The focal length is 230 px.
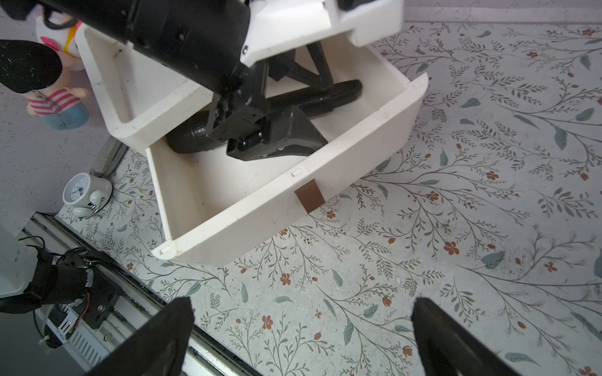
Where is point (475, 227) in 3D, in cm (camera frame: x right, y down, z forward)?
(25.2, 5.4, 33.2)

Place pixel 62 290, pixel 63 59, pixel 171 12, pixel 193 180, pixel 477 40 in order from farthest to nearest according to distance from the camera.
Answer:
pixel 63 59 > pixel 477 40 > pixel 62 290 > pixel 193 180 > pixel 171 12

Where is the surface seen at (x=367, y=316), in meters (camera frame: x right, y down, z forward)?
(0.093, 0.169, 0.328)

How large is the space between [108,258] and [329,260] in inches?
18.70

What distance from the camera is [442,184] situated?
0.366 metres

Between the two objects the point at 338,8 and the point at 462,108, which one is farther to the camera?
the point at 462,108

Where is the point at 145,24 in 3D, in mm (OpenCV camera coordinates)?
(-84, -82, 121)

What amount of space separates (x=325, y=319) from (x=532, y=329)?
0.822 ft

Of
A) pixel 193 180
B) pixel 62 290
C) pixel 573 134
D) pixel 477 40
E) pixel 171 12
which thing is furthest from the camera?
pixel 477 40

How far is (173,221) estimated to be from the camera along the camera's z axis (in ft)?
0.670

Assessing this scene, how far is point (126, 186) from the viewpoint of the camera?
561mm

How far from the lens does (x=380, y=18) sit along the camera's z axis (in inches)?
4.82

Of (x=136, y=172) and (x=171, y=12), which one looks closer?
(x=171, y=12)

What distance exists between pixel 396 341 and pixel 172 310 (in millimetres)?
320

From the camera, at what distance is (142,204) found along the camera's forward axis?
1.718 feet

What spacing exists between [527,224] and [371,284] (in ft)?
0.743

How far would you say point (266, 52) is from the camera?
14.0 cm

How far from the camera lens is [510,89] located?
1.293 ft

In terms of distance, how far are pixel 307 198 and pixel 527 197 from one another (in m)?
0.345

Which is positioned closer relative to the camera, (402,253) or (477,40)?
(402,253)

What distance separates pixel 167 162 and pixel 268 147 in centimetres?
13.5

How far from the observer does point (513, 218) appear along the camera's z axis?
0.323m

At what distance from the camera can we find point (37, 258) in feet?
1.149
